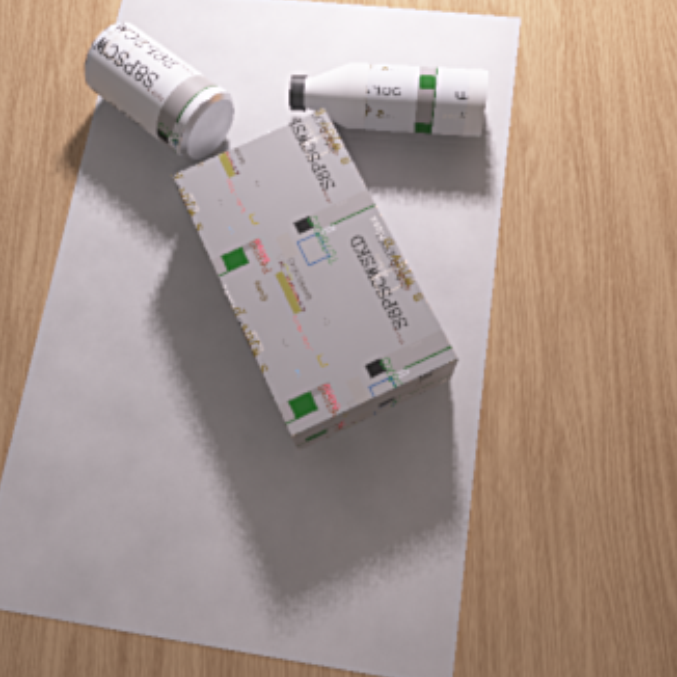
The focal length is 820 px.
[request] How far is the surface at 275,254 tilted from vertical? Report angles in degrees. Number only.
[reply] 90
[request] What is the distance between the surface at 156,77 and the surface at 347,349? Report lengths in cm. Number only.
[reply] 28
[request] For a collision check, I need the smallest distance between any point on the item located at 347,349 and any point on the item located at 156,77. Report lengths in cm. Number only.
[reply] 3
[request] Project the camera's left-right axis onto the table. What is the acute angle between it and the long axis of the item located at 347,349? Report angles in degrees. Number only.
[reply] 65
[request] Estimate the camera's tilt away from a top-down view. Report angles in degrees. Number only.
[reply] 17
